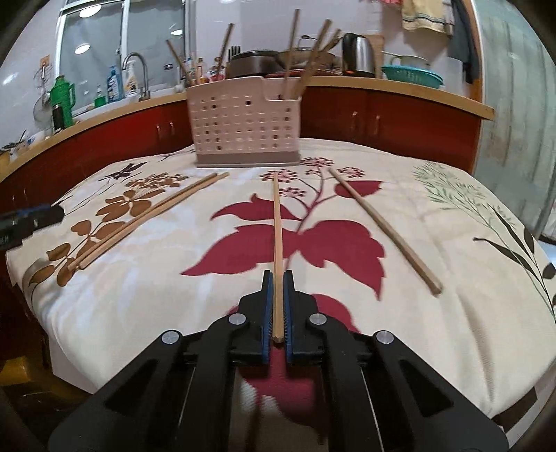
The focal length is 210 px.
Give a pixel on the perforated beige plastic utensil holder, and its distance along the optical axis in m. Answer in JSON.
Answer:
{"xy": [245, 123], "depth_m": 0.303}

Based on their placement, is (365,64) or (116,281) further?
(365,64)

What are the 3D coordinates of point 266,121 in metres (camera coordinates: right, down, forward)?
(-0.018, -0.155, 0.298)

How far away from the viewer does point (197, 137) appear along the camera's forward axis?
1.078 feet

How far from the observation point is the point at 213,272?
15.0 centimetres

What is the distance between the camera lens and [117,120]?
60.2 centimetres

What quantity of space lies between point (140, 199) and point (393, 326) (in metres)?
0.333

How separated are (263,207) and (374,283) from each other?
0.451 ft

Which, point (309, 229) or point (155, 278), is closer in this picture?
point (155, 278)

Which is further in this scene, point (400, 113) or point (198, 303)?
point (400, 113)

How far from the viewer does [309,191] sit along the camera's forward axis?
10.08 inches

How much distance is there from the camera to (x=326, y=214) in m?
0.212

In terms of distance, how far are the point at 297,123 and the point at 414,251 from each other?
9.82 inches

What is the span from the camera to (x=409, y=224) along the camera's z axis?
0.624 feet

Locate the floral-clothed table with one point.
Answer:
(452, 330)

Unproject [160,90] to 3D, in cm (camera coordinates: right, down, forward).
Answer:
(-82.1, -92.3, 110.3)

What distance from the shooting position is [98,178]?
1.331 feet

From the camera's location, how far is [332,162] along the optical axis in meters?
0.352

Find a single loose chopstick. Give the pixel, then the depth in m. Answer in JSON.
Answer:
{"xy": [382, 226], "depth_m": 0.186}

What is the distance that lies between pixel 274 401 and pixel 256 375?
0.017m
